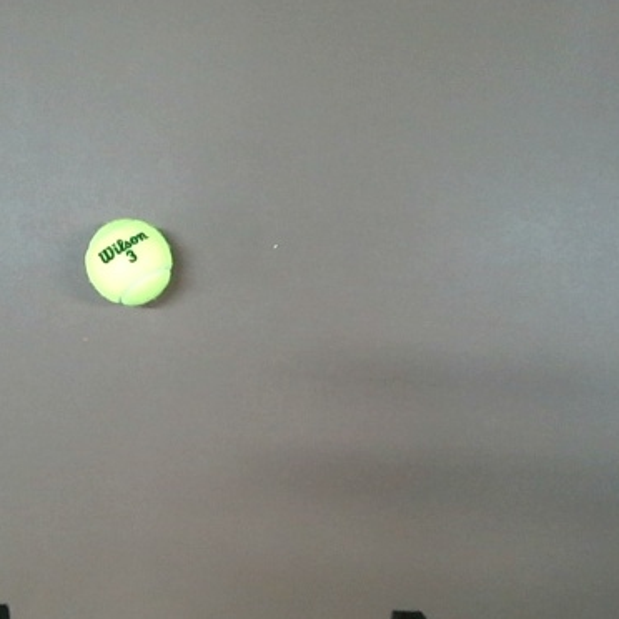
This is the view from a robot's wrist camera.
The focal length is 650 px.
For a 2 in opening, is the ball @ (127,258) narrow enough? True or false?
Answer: False.
